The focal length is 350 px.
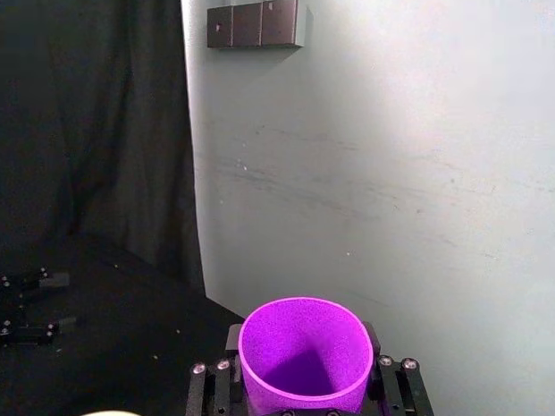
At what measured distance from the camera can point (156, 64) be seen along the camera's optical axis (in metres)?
0.889

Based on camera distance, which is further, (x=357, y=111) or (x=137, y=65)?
(x=137, y=65)

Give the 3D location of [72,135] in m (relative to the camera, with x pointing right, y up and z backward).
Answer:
(-0.485, 0.172, -0.827)

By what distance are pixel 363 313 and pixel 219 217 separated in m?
0.479

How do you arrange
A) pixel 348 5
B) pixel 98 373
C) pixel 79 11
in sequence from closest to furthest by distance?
pixel 98 373 < pixel 348 5 < pixel 79 11

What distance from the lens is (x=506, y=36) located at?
0.540 meters

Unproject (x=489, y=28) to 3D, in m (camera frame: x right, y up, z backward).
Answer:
(0.334, 0.284, -0.551)

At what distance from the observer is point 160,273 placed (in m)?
0.730

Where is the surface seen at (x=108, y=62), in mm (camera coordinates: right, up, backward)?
(-405, 350, -836)

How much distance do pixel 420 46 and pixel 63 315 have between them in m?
0.765

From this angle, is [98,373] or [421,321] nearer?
[98,373]

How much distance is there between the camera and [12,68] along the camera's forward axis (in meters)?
0.719

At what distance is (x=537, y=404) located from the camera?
0.625 metres

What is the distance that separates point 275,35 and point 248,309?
73.9 cm

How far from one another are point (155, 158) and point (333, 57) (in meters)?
0.537

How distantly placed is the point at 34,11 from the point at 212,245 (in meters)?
0.702

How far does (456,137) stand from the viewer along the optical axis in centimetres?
61.2

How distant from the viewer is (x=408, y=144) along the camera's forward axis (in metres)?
0.663

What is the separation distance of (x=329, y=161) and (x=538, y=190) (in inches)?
14.93

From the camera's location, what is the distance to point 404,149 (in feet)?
2.202

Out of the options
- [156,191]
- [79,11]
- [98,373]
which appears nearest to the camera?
[98,373]

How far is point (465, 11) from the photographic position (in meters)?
0.566
